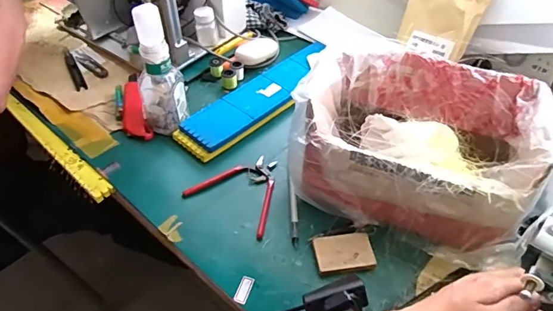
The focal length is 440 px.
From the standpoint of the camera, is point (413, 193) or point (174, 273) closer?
point (413, 193)

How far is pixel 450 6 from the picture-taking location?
713 mm

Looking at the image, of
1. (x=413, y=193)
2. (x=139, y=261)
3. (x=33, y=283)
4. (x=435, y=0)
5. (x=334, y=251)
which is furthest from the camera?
(x=139, y=261)

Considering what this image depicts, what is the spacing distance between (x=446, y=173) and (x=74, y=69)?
685 mm

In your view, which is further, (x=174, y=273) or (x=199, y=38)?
(x=174, y=273)

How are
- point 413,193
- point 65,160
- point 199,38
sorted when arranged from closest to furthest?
point 413,193 < point 65,160 < point 199,38

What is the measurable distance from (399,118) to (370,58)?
0.304 feet

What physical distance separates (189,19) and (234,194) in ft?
1.334

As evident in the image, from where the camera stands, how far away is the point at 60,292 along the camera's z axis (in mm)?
1106

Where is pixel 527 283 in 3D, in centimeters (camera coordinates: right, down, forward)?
(23.1, 11.9, 40.3)

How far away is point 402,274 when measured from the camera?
0.542m

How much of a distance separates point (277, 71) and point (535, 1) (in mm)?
427

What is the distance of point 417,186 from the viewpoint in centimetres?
49.6

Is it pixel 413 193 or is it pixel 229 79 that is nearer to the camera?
pixel 413 193

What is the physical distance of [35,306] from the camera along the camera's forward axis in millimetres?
1076

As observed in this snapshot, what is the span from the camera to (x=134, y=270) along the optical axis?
1176mm

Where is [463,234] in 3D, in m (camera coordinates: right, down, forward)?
(0.220, 0.093, 0.514)

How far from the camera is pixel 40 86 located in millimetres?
763

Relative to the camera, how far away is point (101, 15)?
0.858m

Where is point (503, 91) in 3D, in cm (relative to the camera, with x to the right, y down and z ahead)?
(29.2, -8.2, 56.1)

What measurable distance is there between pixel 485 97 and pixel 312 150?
241 mm

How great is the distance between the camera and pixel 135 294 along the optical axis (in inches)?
46.56

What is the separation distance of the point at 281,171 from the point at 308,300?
0.232 m
